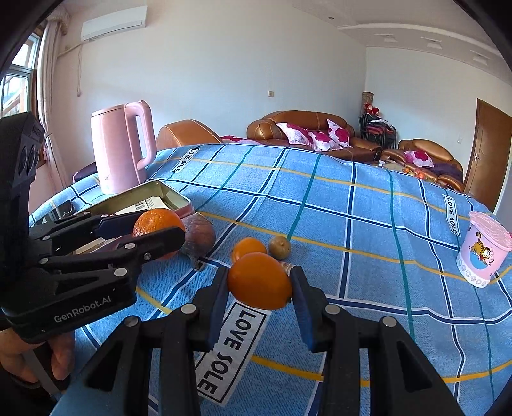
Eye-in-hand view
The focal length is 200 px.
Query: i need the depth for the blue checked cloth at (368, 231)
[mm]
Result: ~253mm
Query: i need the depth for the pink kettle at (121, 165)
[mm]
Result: ~373mm
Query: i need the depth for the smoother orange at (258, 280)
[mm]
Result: ~103mm
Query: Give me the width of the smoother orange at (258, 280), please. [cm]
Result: ~3.8cm
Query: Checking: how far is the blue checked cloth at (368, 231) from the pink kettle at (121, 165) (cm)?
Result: ~52.2cm
